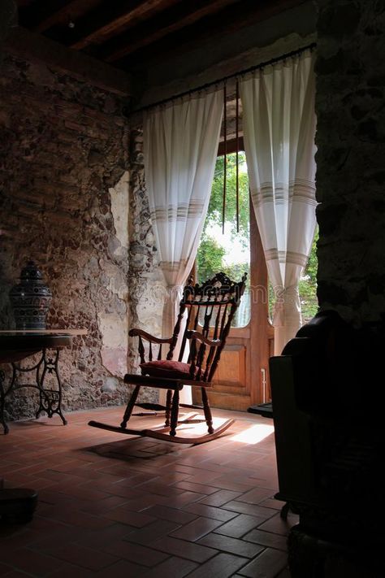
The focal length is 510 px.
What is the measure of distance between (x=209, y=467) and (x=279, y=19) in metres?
3.29

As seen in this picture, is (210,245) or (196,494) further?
(210,245)

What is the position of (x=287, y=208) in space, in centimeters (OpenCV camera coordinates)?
(69, -58, 371)

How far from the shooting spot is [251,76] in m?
3.99

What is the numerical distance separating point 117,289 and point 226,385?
1.32 metres

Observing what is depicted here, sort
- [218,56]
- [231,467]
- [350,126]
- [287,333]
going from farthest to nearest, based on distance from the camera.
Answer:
1. [218,56]
2. [287,333]
3. [231,467]
4. [350,126]

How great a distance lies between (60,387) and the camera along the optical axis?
3949 millimetres

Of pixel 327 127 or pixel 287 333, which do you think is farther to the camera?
pixel 287 333

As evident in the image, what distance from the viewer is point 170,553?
1701mm

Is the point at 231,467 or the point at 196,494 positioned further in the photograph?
the point at 231,467

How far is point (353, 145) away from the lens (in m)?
2.21

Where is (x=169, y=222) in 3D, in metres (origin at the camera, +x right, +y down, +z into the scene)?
(-0.20, -0.59, 4.52)

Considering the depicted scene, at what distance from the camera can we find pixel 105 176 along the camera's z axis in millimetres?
4711

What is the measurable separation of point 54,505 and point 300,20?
142 inches

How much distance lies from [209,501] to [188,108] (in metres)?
3.35

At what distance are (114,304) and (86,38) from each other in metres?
2.28

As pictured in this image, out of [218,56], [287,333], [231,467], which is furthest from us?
[218,56]

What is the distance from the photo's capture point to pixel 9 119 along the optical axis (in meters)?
4.03

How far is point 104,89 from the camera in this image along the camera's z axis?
4.74 meters

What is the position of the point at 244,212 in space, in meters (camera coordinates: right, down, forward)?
(0.45, -0.67, 4.50)

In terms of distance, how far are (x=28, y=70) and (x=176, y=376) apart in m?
2.82

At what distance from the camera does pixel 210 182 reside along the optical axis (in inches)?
169

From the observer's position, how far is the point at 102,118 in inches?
185
